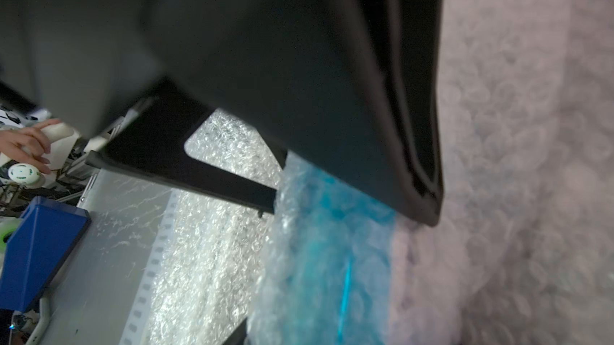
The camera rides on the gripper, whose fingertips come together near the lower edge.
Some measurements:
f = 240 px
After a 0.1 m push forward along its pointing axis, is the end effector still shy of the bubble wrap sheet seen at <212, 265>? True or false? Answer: False
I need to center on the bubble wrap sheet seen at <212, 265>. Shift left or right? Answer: The bubble wrap sheet seen at <212, 265>? left.
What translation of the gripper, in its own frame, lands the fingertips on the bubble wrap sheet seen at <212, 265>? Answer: It's 0.101 m left, 0.047 m down and 0.083 m forward in the gripper's frame.
